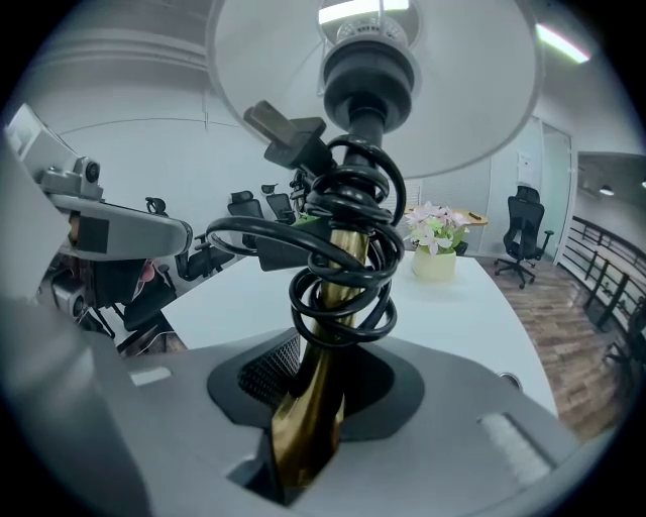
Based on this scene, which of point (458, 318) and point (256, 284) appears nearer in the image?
point (458, 318)

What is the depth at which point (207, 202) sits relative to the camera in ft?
5.177

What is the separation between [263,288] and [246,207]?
6.357 ft

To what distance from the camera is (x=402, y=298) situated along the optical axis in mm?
327

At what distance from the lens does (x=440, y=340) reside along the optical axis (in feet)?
0.697

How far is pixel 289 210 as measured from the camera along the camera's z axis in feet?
8.330

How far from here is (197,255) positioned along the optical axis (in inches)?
45.62

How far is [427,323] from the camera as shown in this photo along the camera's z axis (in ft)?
0.827

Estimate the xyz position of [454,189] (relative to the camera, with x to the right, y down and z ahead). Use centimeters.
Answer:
(171.0, -86.6, 152.4)

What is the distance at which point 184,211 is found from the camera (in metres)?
1.347

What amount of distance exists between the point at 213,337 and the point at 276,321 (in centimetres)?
13.9

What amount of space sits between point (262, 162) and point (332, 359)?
9.306 ft

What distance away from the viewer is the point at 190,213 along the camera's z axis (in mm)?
1411

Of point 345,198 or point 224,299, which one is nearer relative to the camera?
point 345,198

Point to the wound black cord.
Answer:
(321, 245)

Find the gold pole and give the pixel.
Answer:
(329, 333)

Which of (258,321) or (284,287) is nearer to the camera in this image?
(258,321)

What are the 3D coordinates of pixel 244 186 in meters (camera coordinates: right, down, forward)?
(-1.165, -1.038, 2.014)

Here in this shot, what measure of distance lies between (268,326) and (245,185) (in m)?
2.353
